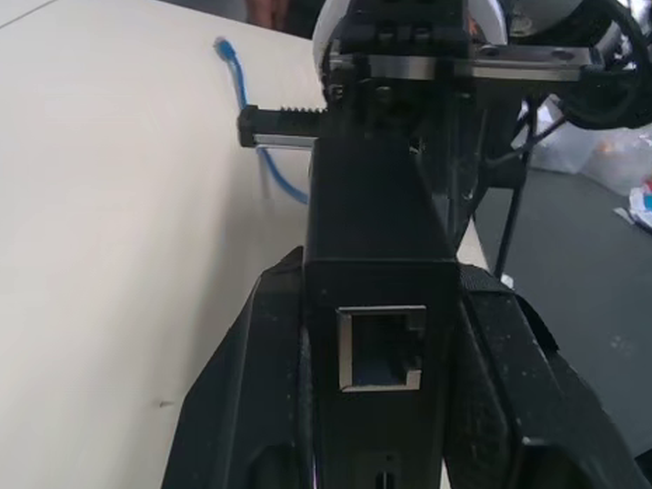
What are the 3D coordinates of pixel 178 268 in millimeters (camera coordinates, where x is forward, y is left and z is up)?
(265, 71, -11)

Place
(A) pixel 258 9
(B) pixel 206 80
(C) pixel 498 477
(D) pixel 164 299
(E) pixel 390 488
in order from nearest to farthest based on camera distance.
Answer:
1. (C) pixel 498 477
2. (E) pixel 390 488
3. (D) pixel 164 299
4. (B) pixel 206 80
5. (A) pixel 258 9

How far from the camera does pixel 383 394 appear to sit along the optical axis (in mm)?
78

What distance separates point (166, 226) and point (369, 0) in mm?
170

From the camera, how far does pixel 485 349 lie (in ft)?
0.223

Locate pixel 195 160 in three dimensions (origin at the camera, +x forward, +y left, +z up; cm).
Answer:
(34.2, 8.1, 5.3)

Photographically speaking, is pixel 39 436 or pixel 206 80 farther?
pixel 206 80

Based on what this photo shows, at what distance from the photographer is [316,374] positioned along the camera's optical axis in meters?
0.077

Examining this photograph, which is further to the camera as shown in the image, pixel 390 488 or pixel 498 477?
pixel 390 488

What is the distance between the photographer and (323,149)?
0.366 feet

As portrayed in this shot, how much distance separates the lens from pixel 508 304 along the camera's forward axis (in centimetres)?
7.5

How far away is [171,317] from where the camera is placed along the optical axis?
0.241m

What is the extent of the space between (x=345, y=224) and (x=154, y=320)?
0.177 m

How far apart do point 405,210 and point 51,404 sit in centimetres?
16.9

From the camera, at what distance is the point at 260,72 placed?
487mm

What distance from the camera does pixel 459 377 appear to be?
0.244 ft

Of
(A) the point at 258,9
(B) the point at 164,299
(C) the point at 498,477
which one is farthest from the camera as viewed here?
(A) the point at 258,9

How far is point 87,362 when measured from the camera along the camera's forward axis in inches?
8.41

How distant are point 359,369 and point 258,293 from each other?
0.057 feet

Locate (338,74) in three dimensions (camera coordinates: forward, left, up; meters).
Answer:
(0.155, -0.004, 0.048)

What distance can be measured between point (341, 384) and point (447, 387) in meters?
0.015

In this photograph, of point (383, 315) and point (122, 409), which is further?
point (122, 409)

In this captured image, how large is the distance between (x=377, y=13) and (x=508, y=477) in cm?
13.4
